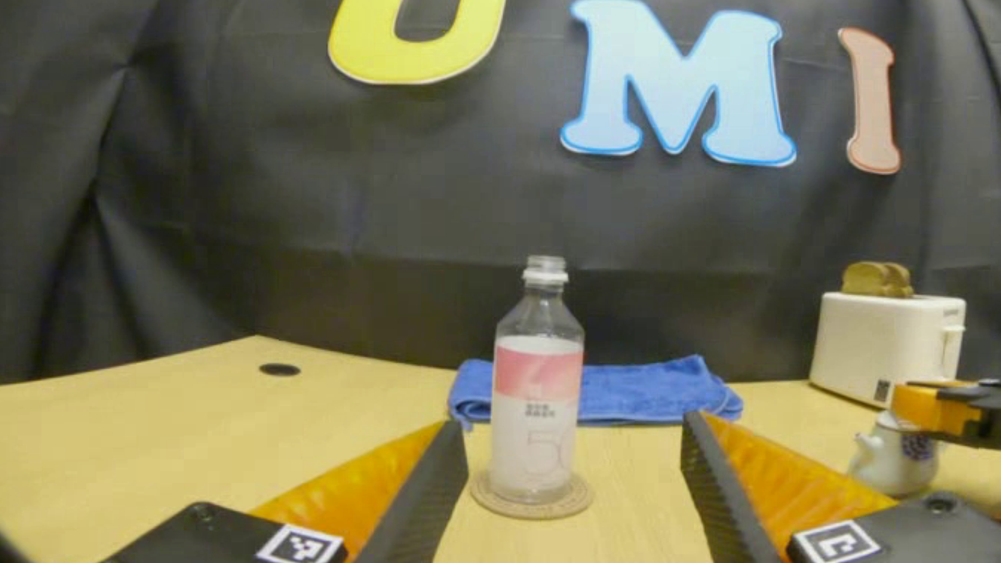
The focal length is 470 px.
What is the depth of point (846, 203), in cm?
70.1
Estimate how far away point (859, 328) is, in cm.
54.4
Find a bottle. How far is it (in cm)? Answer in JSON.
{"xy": [540, 334], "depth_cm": 29.7}
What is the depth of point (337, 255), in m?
0.632
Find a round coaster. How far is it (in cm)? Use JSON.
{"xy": [487, 497], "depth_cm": 29.7}
